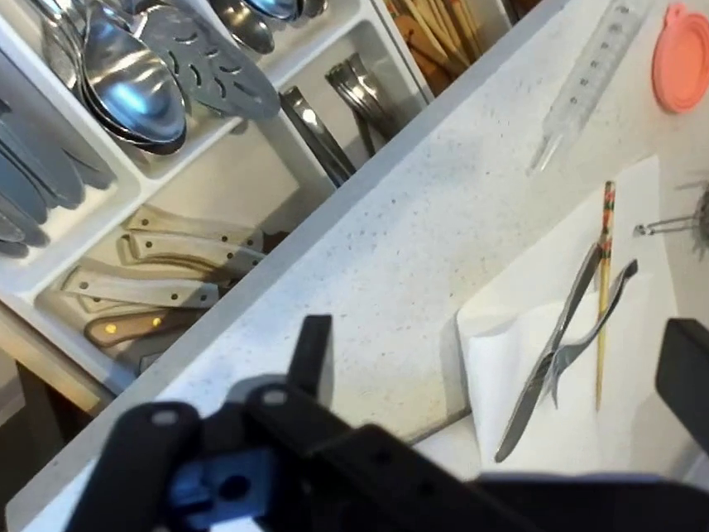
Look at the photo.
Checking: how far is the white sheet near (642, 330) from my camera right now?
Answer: roughly 63.6 cm
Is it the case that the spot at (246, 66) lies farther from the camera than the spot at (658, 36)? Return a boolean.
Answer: false
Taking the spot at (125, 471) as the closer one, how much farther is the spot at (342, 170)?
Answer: roughly 46.0 cm
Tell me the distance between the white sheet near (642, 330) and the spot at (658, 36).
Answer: roughly 29.5 cm
